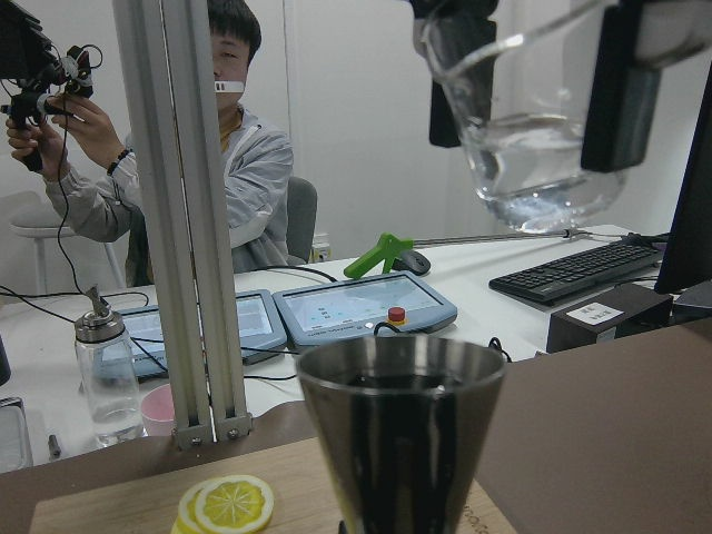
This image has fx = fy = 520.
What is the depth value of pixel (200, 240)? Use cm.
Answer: 42 centimeters
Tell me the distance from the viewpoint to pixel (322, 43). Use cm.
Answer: 230 centimeters
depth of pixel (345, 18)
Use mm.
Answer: 2292 millimeters
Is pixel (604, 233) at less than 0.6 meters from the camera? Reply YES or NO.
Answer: NO
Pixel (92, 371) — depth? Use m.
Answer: 0.59 meters
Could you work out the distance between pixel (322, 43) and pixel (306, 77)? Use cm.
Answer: 16 centimeters
